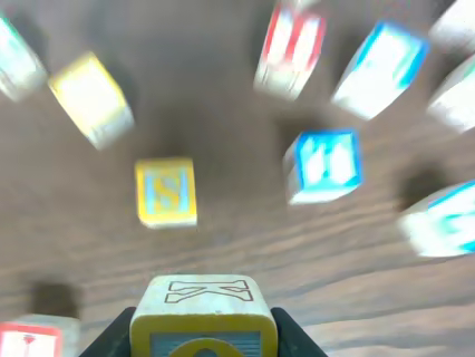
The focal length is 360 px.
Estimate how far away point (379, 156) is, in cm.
22.1
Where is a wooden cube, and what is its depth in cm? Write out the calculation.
Position in the image: (202, 328)
Endpoints: (131, 338), (277, 338)
Apparent size = 277 - 131 = 146 px
Real size ≈ 3.0 cm
Distance = focal length × real size / apparent size = 360 × 3.0 / 146 = 7.4 cm
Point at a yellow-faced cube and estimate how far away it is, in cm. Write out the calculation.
Position in the image: (86, 88)
Endpoints: (68, 67), (120, 135)
Apparent size = √((120 - 68)² + (135 - 67)²) = 86 px
Real size ≈ 4.8 cm
Distance = focal length × real size / apparent size = 360 × 4.8 / 86 = 20.1 cm
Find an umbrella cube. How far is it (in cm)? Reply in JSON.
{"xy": [34, 353], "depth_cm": 17.6}
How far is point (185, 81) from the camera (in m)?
0.230
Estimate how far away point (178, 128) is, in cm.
22.5
